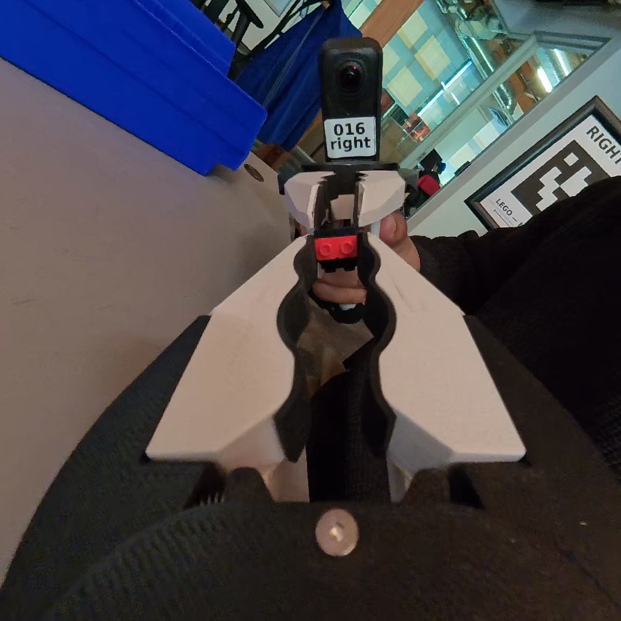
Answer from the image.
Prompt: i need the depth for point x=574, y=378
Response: 213 mm

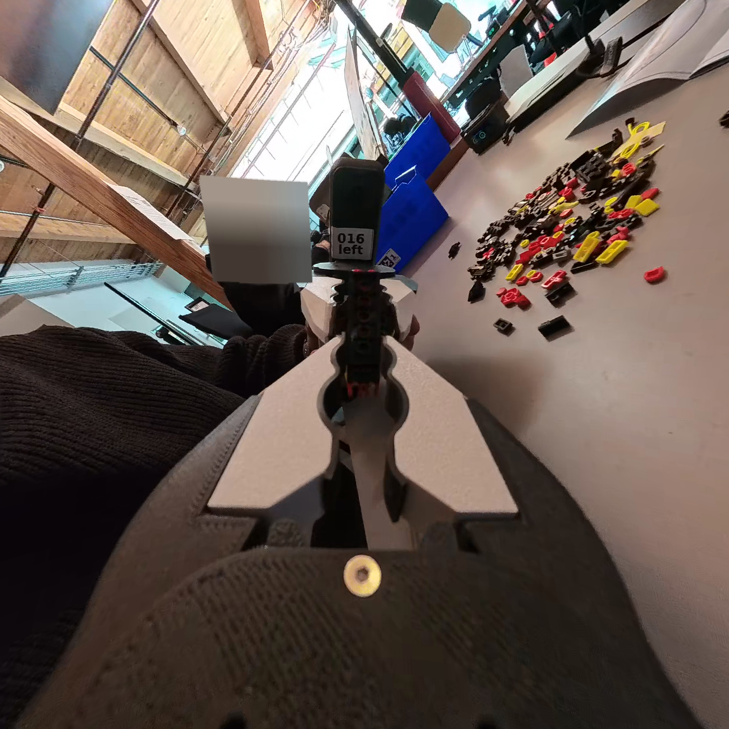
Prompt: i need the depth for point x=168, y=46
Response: 3223 mm

